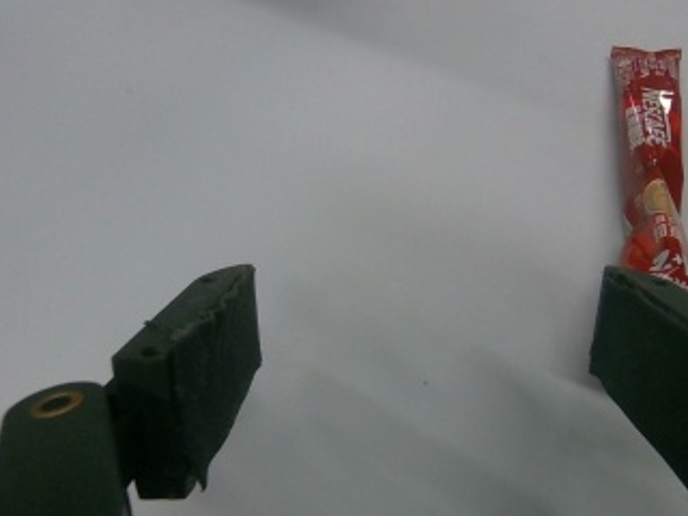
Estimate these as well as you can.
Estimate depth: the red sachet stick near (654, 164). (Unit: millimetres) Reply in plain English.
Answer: 136 mm from the camera.
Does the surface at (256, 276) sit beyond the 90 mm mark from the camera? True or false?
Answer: True.
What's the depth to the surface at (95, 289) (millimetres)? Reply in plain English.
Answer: About 139 mm from the camera.
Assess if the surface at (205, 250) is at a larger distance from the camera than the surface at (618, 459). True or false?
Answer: True.
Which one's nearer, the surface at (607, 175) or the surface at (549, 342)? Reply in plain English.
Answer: The surface at (549, 342), it seems.
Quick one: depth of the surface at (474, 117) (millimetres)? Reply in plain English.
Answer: The camera is 174 mm from the surface at (474, 117).
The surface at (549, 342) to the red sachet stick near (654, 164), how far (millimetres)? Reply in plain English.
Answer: 66 mm or so.
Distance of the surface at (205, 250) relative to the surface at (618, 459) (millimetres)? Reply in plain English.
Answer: It comes to 126 mm.
